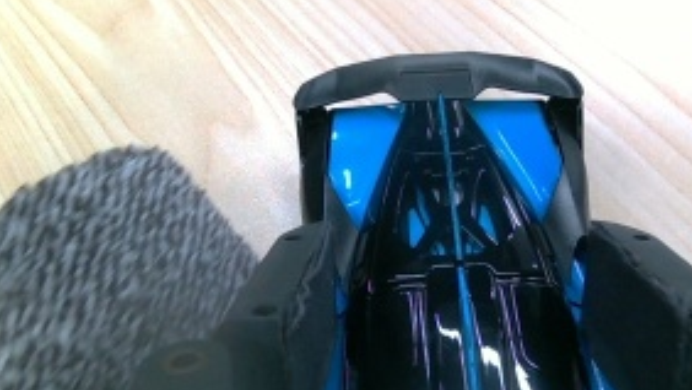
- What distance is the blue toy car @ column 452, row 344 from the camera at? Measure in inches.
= 3.2
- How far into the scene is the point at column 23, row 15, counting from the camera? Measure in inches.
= 8.5
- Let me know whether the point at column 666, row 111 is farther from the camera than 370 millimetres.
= Nope.
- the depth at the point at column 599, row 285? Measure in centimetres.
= 8.0
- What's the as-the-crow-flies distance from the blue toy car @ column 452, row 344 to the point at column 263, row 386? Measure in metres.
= 0.031
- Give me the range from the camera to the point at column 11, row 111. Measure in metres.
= 0.187
